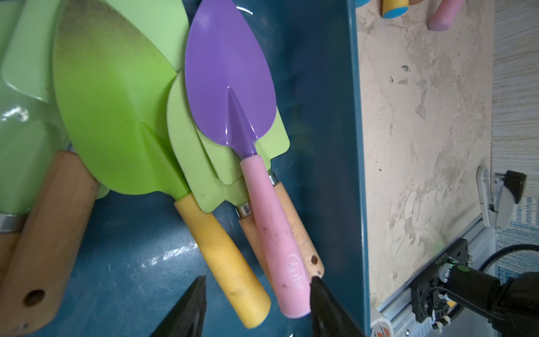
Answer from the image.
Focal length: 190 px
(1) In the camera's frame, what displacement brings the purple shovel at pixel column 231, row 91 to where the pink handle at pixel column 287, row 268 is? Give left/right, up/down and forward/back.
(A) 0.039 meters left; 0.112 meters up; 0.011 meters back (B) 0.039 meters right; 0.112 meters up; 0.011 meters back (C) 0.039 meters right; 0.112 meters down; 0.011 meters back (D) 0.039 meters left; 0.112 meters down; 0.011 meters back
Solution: C
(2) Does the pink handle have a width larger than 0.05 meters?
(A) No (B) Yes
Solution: A
